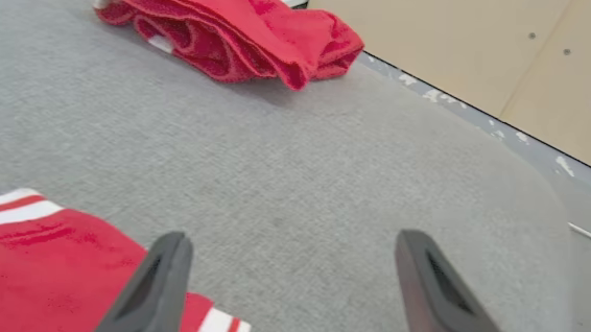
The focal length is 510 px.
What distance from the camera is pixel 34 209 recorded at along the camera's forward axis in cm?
18.3

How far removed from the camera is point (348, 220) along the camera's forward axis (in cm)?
28.5

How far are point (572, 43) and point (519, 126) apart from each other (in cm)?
23.5

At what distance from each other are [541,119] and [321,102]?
3.545 ft

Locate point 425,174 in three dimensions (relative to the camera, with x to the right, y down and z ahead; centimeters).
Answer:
(8.7, 0.7, 35.8)

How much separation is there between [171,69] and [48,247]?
198 mm

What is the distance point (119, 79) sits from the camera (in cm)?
31.5

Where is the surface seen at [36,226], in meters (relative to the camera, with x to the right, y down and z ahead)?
(-0.091, 0.021, 0.177)

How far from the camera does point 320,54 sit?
385 mm

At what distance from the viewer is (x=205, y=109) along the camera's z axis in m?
0.320

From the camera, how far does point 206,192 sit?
25.8 cm

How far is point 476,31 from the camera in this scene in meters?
1.254

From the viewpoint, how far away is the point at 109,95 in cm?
29.7

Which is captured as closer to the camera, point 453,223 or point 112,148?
point 112,148

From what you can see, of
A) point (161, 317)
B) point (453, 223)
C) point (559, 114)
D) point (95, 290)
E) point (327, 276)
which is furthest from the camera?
point (559, 114)

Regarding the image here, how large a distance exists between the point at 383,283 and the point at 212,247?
8.9 cm

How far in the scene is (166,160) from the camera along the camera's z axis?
0.872 feet

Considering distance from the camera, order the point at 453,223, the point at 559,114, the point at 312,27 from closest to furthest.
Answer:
the point at 453,223, the point at 312,27, the point at 559,114

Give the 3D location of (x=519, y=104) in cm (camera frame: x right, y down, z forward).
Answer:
(54.8, -14.9, 129.7)

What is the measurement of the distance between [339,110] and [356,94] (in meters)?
0.042

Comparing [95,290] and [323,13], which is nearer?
[95,290]

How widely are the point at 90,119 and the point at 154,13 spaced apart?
0.101 m
